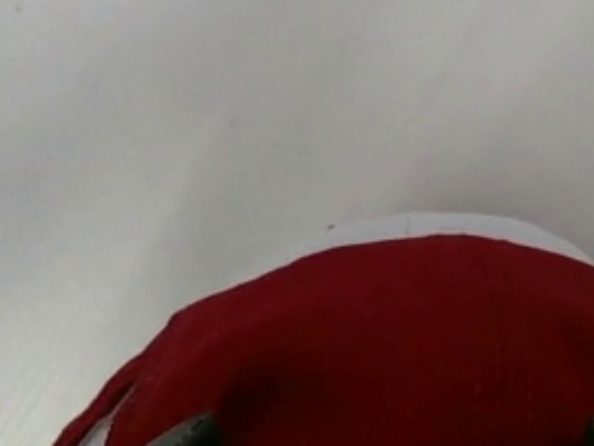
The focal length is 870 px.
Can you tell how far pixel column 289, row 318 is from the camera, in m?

about 0.165 m

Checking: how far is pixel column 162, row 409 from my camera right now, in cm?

about 15.6 cm

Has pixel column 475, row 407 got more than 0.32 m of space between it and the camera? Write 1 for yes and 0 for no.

0

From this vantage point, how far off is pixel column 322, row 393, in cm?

about 15.5 cm

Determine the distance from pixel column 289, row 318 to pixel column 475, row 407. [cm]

about 4.0 cm

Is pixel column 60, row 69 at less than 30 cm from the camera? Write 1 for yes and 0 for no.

0

